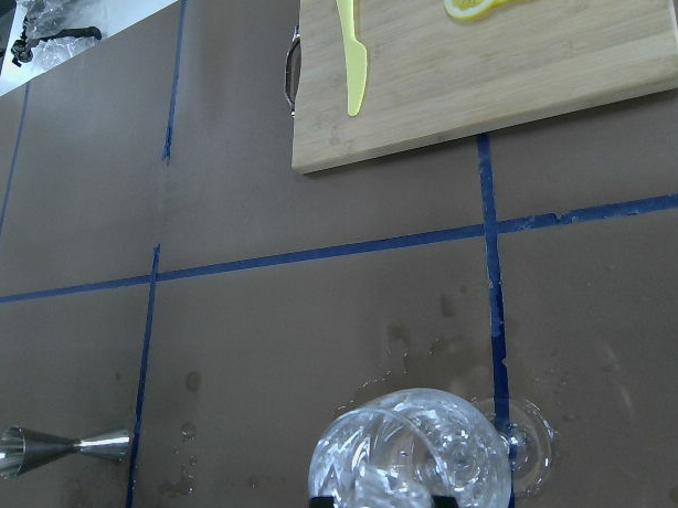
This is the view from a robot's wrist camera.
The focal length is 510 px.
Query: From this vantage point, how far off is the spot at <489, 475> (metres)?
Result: It's 0.227 m away.
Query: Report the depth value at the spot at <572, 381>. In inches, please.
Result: Approximately 13.8 in.
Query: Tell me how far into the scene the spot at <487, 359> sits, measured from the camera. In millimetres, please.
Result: Roughly 383 mm from the viewpoint.
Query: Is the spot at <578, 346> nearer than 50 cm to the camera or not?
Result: yes
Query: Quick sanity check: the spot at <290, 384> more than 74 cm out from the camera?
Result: no
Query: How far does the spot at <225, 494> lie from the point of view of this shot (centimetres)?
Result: I'd say 48.3 cm.
